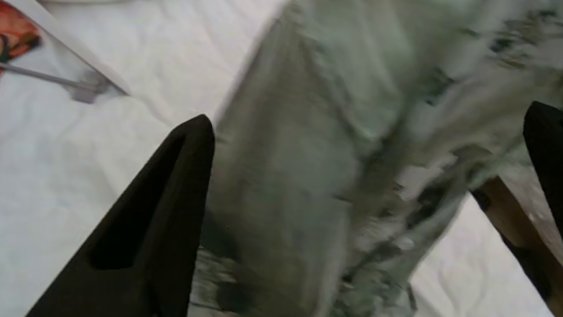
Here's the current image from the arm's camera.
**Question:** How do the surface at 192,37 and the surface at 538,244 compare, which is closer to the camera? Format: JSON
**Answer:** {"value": "surface at 192,37"}

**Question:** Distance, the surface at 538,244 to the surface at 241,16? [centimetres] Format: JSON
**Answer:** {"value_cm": 119.7}

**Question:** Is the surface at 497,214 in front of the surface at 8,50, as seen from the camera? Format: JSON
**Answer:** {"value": false}

